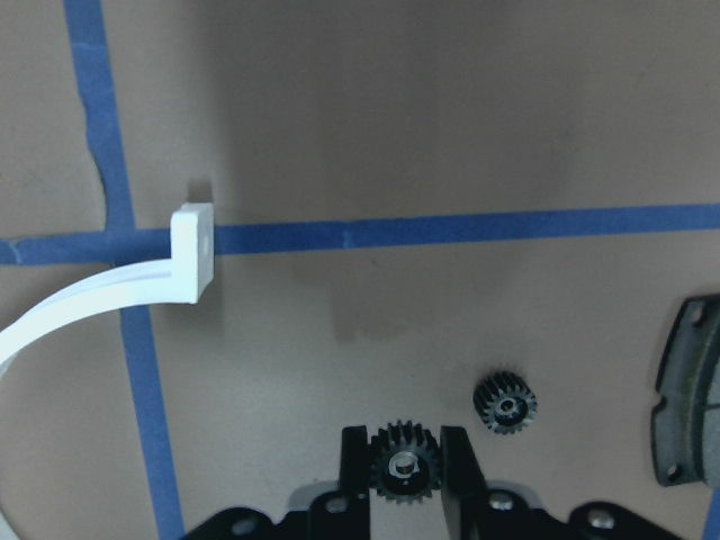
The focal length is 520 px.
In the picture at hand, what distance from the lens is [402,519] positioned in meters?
0.214

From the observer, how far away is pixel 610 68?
0.165 meters

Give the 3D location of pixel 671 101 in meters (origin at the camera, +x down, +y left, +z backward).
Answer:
(-0.056, -0.102, -0.172)

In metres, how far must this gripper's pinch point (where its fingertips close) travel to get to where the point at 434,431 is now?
0.044

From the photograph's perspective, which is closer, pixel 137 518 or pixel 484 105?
pixel 484 105

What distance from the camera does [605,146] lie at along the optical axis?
0.174 meters

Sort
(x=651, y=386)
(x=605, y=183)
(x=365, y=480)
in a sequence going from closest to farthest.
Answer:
(x=365, y=480), (x=605, y=183), (x=651, y=386)

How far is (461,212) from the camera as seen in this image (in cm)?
17.4

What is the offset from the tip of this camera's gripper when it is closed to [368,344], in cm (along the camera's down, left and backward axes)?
(-3.2, 1.1, -2.5)

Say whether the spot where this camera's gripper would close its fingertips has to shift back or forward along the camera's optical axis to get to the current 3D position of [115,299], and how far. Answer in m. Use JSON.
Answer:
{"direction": "back", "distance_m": 0.018}

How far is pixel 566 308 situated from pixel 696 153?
0.228ft

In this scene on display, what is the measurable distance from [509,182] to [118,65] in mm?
123

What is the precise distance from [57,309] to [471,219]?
0.424 feet

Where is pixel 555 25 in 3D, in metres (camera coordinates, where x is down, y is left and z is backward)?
(-0.074, -0.058, -0.159)

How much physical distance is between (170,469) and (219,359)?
49mm

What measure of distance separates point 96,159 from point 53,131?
0.013 m

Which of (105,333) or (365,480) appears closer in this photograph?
(365,480)

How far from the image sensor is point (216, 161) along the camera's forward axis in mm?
157

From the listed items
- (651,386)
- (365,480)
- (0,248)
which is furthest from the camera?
(651,386)

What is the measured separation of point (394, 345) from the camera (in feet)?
0.613

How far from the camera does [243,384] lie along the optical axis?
183 millimetres

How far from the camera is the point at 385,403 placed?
19.4cm

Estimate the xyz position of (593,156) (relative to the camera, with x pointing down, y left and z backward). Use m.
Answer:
(-0.038, -0.077, -0.175)

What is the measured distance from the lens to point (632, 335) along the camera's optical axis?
0.660 ft

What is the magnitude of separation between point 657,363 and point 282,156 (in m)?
0.166

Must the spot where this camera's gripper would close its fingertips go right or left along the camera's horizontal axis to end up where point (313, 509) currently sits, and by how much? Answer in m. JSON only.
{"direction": "left", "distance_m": 0.023}
